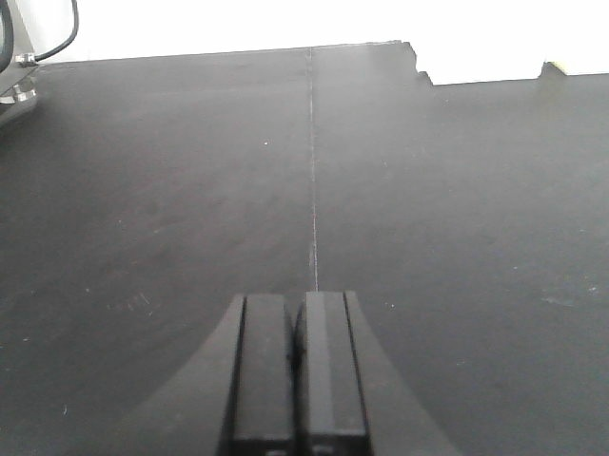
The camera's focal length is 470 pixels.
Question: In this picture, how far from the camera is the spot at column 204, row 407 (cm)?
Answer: The depth is 7.4 centimetres.

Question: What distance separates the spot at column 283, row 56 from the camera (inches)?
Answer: It's about 29.1 inches away.

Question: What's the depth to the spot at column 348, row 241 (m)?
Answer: Its depth is about 0.360 metres.

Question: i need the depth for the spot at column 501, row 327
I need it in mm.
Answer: Roughly 286 millimetres.

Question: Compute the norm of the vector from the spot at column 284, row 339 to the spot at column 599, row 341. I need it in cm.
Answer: About 25.7 centimetres apart.

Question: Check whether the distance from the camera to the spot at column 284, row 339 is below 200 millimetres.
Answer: Yep

